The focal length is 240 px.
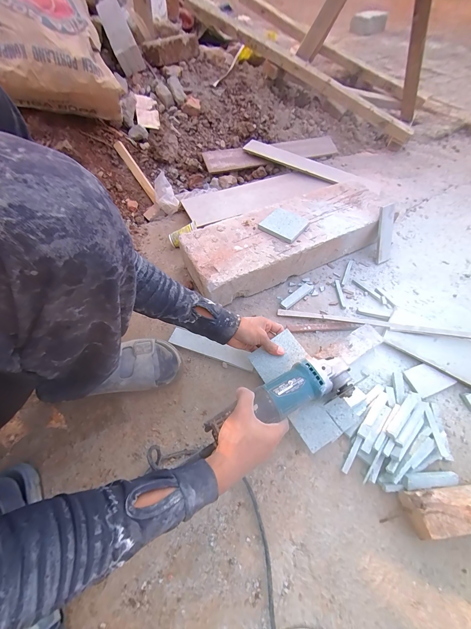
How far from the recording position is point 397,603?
13.23 inches

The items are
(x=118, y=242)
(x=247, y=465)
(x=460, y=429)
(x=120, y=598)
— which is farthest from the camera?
(x=460, y=429)

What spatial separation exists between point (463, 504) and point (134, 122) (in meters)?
1.303

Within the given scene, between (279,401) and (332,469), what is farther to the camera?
(332,469)

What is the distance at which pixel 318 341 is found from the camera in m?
0.567

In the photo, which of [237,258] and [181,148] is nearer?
[237,258]

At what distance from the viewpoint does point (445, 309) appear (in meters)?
0.621

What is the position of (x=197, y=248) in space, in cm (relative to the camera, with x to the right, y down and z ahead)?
(-9.2, -16.2, 58.8)

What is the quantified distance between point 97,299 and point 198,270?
0.382 metres

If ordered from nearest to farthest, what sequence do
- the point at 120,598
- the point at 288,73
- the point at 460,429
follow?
the point at 120,598 < the point at 460,429 < the point at 288,73

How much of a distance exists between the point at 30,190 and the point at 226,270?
1.416 feet

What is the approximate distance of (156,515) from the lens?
0.234 metres

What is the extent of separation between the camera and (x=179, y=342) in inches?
21.29

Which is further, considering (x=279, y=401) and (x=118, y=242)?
(x=279, y=401)

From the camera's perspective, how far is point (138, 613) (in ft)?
1.079

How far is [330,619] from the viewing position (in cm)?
32.7

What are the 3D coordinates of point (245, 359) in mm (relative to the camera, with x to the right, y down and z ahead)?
(22, 99, 524)

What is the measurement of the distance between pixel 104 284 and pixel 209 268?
15.45 inches

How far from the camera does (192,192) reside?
878mm

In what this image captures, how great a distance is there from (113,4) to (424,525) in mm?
1712

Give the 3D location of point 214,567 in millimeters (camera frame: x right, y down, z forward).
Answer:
(-31, 371, 353)

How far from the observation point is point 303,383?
370 millimetres

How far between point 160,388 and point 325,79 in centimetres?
144.3
